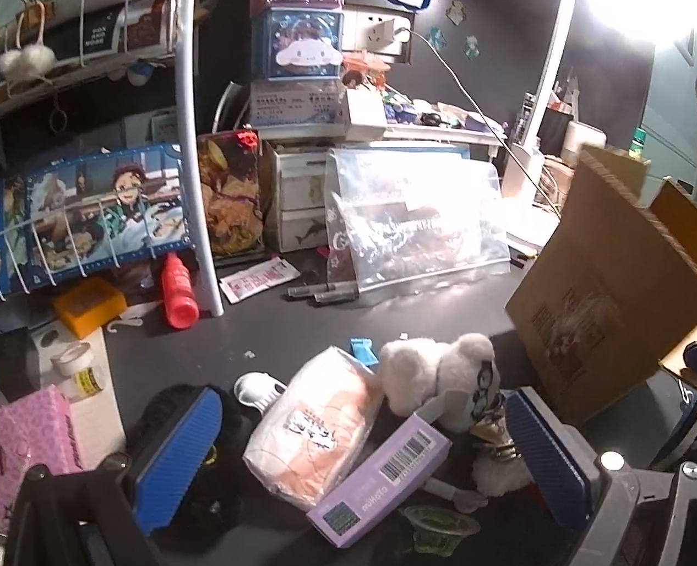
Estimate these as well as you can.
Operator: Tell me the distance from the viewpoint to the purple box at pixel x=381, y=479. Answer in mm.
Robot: 157 mm
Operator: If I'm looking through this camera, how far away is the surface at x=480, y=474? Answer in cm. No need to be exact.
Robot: 18 cm
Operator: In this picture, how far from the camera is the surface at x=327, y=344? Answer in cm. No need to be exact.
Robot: 30 cm
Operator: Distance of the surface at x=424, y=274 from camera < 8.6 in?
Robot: No
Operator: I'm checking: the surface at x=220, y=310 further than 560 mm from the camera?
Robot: No
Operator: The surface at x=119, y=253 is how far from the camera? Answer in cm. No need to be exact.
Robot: 25 cm
